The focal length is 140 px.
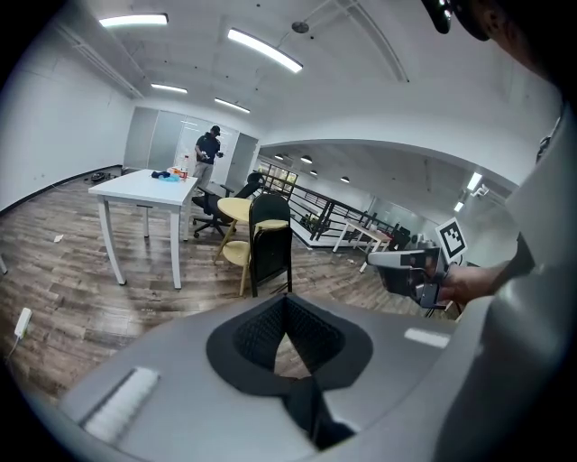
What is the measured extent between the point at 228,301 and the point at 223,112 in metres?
5.816

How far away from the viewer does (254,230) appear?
0.877m

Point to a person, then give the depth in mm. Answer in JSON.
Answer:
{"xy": [208, 149], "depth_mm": 2496}

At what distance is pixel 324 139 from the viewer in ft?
8.331

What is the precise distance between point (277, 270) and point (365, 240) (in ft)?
13.485

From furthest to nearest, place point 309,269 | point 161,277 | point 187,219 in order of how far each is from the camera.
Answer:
point 309,269
point 187,219
point 161,277

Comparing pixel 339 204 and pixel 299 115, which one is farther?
pixel 299 115

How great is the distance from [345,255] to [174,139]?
21.363 ft

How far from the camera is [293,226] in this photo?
310.7cm

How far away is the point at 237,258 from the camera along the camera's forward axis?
44.81 inches

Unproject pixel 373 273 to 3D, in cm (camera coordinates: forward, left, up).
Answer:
(242.7, -186.1, -94.0)

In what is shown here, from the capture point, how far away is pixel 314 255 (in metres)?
2.343

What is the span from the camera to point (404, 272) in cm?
17.7

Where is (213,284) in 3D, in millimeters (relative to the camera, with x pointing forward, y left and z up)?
(1093, 634, -508)

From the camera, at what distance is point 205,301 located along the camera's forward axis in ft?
2.992

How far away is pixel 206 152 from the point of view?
8.157ft

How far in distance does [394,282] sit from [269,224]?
79.5 centimetres

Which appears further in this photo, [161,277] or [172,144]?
[172,144]
